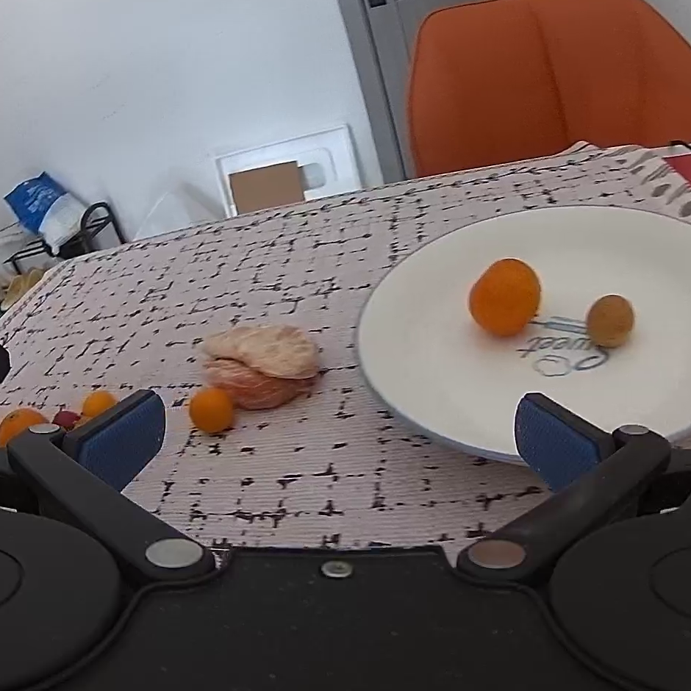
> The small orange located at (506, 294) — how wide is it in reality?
Approximately 3.4cm.
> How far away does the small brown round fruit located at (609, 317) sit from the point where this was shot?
Approximately 24.6cm.
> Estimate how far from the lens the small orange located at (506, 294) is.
The depth is 26.8cm.
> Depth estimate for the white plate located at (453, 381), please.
Around 26.5cm.
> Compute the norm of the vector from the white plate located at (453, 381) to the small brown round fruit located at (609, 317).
Approximately 8.4cm.
